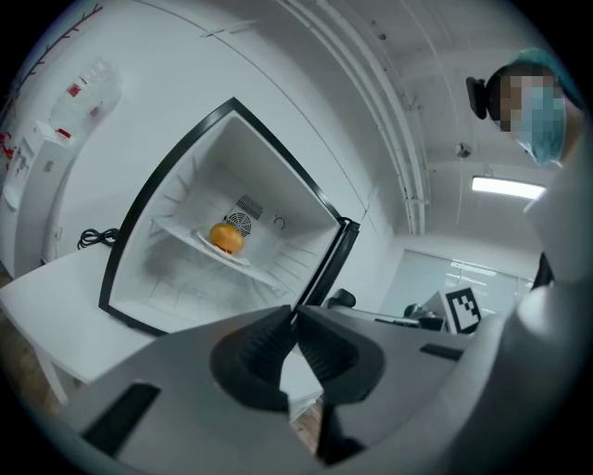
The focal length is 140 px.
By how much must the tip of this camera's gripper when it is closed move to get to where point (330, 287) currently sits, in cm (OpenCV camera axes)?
(8.3, 7.6, 23.9)

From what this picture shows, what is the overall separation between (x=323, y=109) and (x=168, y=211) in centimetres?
152.7

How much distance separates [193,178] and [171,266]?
261 millimetres

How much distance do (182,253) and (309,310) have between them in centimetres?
41.9

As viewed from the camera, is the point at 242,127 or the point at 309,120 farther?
the point at 309,120

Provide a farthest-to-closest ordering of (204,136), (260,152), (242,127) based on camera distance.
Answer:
1. (260,152)
2. (242,127)
3. (204,136)

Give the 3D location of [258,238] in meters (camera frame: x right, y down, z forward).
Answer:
(-0.130, 0.004, 0.474)

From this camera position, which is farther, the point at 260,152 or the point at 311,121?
the point at 311,121

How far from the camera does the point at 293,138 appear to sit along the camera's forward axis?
3.132ft

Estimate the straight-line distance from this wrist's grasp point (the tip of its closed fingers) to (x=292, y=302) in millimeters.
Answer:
265

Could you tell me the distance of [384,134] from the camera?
119.1 cm

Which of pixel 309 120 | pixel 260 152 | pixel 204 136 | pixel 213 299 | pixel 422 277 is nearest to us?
pixel 204 136

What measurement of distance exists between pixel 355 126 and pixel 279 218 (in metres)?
1.646

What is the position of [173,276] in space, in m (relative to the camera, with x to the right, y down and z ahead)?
(-0.358, 0.115, 0.327)

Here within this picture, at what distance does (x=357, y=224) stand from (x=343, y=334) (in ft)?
1.156

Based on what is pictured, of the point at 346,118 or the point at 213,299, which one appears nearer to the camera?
the point at 213,299

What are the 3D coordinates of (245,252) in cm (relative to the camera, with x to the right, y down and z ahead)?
(-17.0, 5.1, 45.6)

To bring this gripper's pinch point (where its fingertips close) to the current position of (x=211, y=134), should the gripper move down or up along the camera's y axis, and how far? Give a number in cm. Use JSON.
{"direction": "up", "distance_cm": 23.0}

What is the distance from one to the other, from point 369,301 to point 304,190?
265.3cm

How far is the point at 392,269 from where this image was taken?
2319mm

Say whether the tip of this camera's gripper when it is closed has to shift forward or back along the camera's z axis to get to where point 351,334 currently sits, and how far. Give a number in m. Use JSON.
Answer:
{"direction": "back", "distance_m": 0.049}

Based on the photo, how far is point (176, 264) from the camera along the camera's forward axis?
13.13 inches

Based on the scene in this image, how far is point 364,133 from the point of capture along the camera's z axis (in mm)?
1403

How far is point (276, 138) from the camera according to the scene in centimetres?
24.3

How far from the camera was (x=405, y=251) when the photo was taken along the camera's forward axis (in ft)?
7.708

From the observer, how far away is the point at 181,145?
0.158m

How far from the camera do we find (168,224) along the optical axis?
0.732 ft
